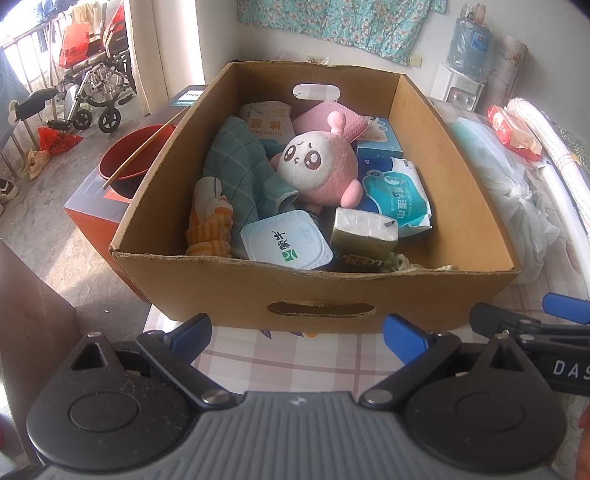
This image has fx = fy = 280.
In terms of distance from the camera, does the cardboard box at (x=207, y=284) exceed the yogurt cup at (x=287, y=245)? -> no
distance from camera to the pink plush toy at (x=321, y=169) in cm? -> Estimated at 27.7 cm.
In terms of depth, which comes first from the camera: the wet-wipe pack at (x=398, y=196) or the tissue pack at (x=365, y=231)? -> The tissue pack, I think.
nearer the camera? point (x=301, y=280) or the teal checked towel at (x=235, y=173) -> Point (x=301, y=280), by the look of it.
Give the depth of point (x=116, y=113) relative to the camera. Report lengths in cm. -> The depth is 130.3 cm.
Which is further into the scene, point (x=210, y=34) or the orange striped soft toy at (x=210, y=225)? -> Point (x=210, y=34) is the more distant one.
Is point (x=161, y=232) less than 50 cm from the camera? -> yes
